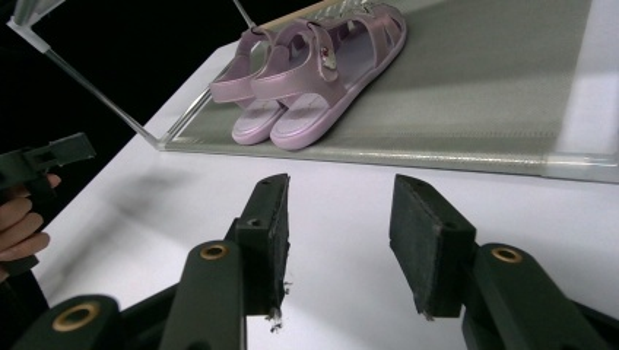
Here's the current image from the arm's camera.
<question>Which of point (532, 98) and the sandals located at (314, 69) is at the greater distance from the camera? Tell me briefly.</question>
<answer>Probably the sandals located at (314, 69).</answer>
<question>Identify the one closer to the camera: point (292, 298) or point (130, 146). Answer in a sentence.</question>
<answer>Point (292, 298) is nearer the lens.</answer>
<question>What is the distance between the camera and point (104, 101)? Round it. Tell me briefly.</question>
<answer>About 15 inches.</answer>
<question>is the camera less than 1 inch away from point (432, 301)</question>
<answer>no</answer>
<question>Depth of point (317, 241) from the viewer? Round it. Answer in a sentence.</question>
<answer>It's about 8 inches away.</answer>
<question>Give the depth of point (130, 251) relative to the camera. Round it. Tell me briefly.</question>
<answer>Roughly 12 inches.</answer>
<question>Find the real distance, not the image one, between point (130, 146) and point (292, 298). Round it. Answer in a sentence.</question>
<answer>That's roughly 19 inches.</answer>
